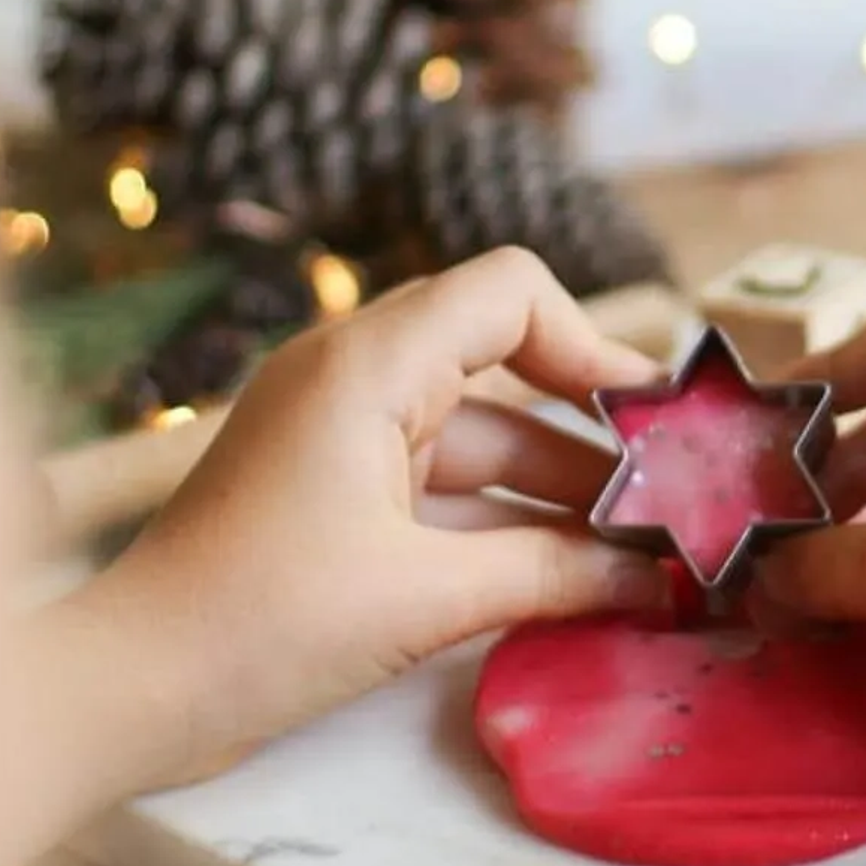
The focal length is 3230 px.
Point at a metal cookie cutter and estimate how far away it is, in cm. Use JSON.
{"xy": [748, 528], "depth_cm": 51.6}
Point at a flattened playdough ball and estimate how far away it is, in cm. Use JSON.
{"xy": [732, 739], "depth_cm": 48.4}
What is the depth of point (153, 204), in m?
0.76
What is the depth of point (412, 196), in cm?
76.6
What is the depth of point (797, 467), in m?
0.53
